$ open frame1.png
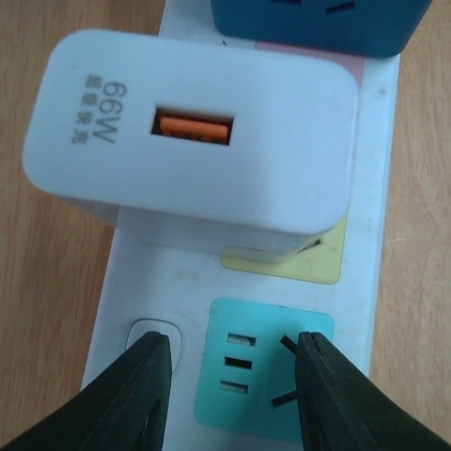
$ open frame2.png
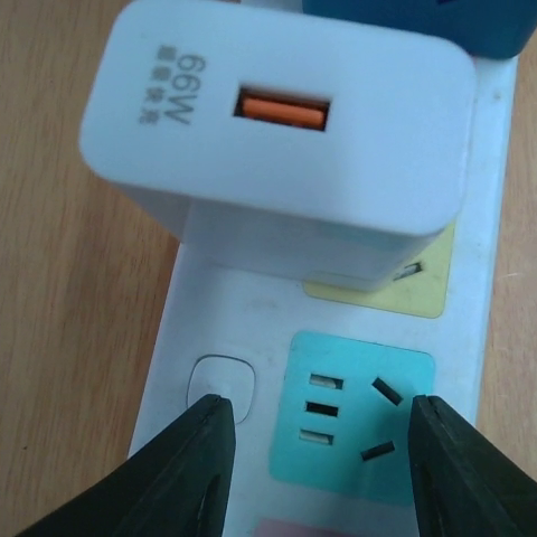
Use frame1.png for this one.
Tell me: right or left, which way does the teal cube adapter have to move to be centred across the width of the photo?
left
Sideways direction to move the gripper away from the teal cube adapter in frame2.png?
left
